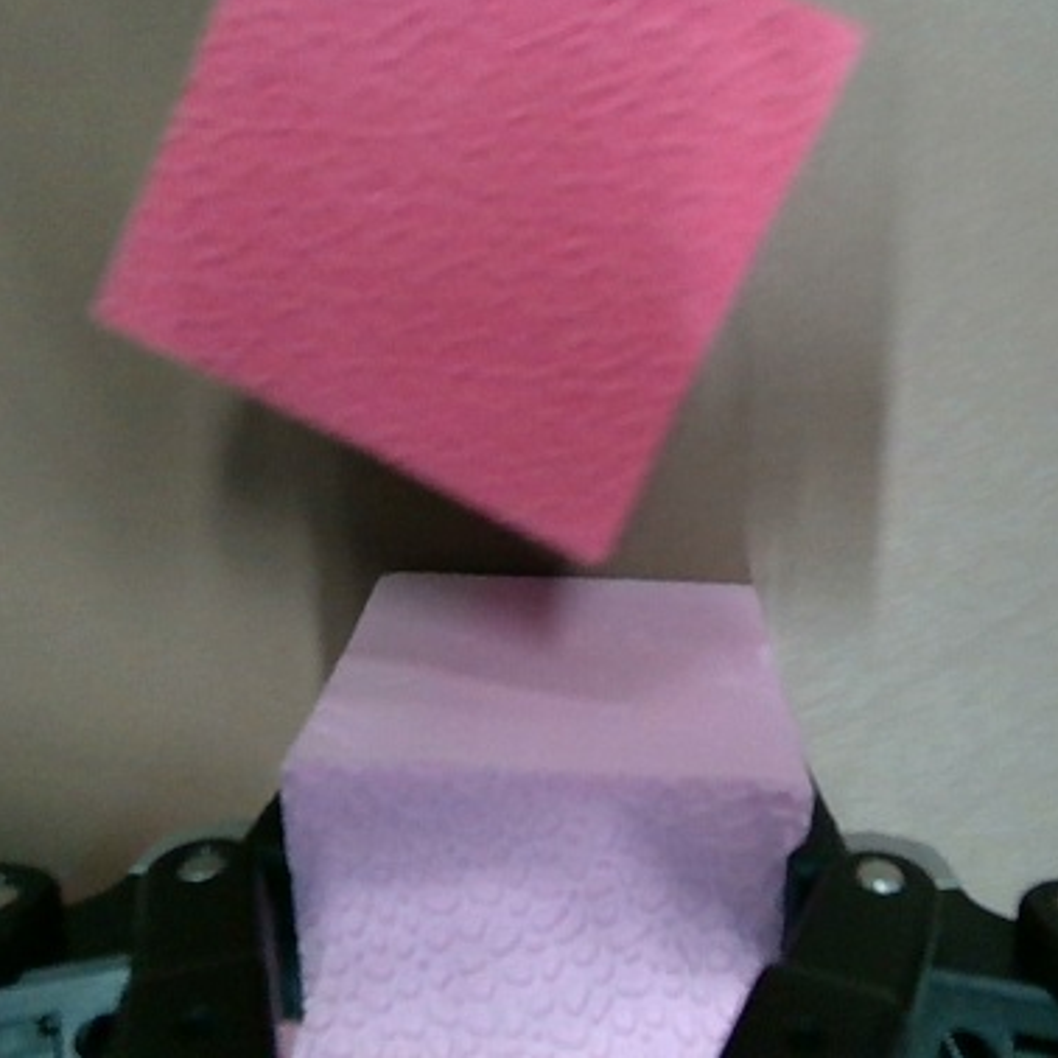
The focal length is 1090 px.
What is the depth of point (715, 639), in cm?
15.2
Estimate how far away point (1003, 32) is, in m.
0.158
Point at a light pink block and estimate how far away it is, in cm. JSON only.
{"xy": [549, 793], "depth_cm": 11.6}
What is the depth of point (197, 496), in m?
0.175
